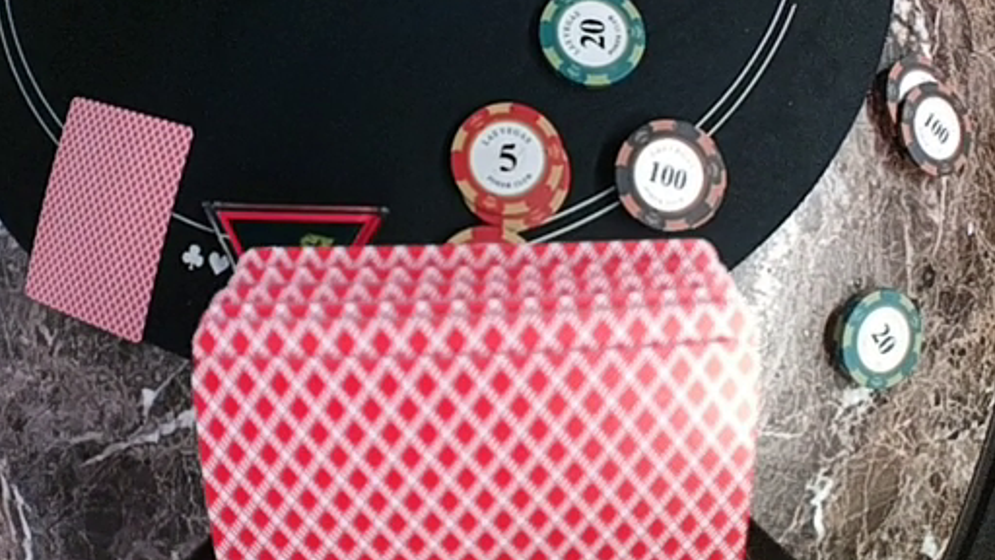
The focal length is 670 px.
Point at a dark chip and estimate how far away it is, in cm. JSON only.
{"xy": [671, 174], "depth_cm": 22.9}
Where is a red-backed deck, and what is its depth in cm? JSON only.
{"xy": [477, 442], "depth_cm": 6.6}
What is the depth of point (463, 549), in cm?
6.6
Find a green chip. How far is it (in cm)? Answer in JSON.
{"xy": [591, 37], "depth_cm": 24.0}
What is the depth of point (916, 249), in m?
0.236
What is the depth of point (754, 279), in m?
0.237
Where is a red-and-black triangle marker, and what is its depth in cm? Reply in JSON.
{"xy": [298, 230], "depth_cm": 23.7}
